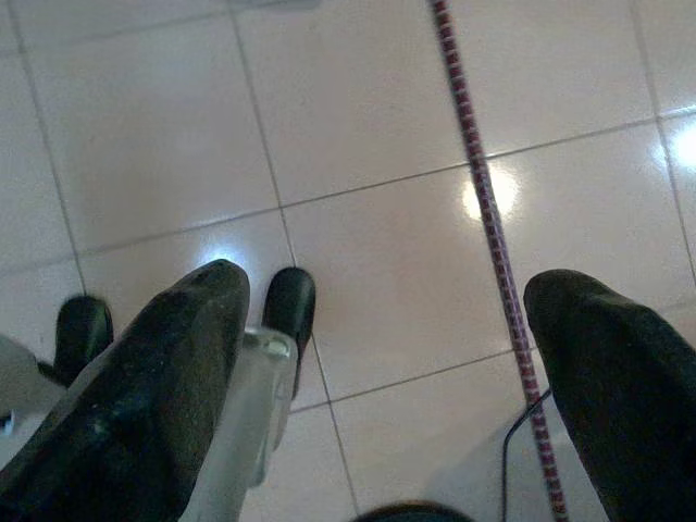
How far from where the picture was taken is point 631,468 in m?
0.067

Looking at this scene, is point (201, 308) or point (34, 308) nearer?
point (201, 308)

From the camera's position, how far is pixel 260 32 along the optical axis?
622mm

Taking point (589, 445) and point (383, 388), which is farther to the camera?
point (383, 388)

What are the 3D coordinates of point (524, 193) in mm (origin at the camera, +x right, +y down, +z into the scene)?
(271, -95, 667)

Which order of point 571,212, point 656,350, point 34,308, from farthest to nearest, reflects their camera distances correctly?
point 571,212
point 34,308
point 656,350

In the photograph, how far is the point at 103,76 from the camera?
60.4 cm

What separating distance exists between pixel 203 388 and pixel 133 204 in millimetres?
614

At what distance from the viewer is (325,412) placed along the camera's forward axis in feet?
2.151

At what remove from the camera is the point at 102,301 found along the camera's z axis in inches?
24.20

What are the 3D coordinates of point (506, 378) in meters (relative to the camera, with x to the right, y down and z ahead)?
(0.245, 0.193, 0.674)

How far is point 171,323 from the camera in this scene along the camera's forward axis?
6.8 centimetres

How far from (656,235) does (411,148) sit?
422mm

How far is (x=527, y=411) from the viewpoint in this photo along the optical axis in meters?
0.677

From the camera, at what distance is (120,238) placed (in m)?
0.615

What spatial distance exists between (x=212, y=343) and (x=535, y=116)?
0.704 m

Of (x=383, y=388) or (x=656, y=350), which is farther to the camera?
(x=383, y=388)

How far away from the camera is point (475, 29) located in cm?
65.2

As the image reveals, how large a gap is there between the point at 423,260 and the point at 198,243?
1.088 ft

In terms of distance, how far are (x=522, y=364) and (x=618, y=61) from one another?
49.9cm

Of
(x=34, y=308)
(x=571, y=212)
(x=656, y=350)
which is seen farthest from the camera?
(x=571, y=212)

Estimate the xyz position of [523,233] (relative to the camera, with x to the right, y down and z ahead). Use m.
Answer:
(0.269, -0.033, 0.667)

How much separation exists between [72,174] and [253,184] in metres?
0.251
